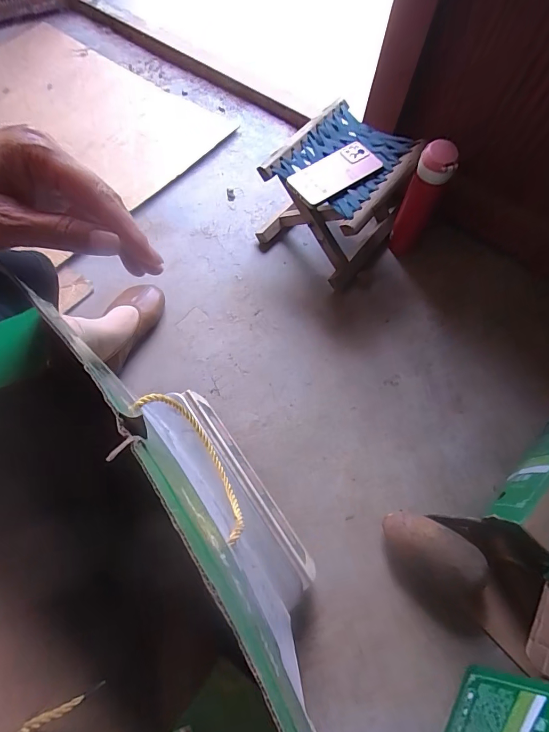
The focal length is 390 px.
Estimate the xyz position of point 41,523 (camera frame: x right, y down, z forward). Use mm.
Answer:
(-219, 148, 367)

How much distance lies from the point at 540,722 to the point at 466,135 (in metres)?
0.880

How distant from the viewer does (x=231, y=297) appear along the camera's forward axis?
0.779m

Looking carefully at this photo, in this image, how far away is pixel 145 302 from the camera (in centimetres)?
70.8

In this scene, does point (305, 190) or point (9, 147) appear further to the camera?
point (305, 190)

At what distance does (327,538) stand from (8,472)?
43.8 cm

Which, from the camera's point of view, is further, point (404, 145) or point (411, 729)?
point (404, 145)

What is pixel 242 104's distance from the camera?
40.47 inches

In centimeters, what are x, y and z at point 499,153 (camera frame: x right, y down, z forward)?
(43.4, -41.0, 75.4)

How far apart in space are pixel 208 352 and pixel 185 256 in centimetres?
24.5

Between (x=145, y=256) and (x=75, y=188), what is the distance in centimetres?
4.8

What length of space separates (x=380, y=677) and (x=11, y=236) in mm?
654

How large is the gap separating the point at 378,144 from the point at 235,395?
1.752 ft

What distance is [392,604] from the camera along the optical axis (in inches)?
21.90

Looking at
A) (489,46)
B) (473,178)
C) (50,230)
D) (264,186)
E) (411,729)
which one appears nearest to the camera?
(50,230)

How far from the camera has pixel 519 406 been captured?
2.352 feet

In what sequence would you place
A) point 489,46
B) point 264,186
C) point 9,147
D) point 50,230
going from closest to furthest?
1. point 9,147
2. point 50,230
3. point 489,46
4. point 264,186

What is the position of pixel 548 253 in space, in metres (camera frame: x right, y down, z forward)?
(0.550, -0.226, 0.785)

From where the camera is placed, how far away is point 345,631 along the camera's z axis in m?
0.549

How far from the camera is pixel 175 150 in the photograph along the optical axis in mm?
954

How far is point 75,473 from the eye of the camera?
38.5cm

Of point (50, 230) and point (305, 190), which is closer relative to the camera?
point (50, 230)

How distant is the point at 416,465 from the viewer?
65.6 cm
